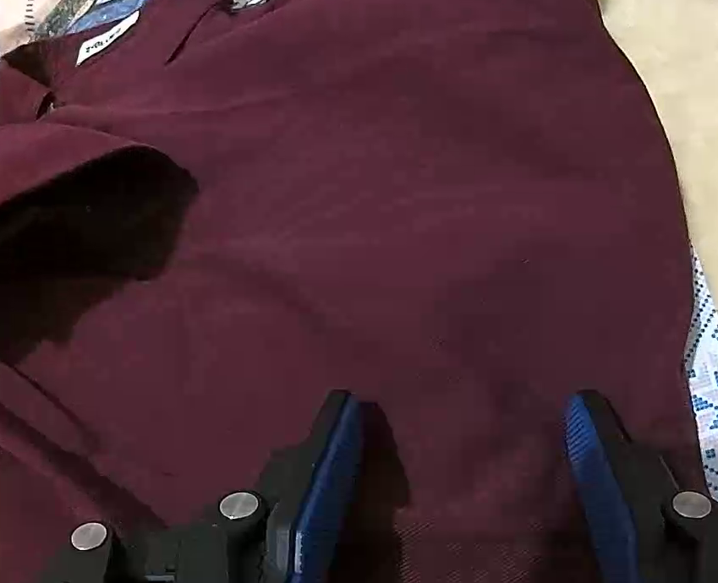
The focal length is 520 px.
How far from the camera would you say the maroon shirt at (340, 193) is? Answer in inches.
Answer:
6.1in.
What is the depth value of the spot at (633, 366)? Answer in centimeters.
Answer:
11.2cm.
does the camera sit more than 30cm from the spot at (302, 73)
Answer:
No.
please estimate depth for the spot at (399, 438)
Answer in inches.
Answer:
4.7in.
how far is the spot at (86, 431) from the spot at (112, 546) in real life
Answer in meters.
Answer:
0.086m.
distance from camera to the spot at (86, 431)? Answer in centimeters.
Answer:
14.4cm.
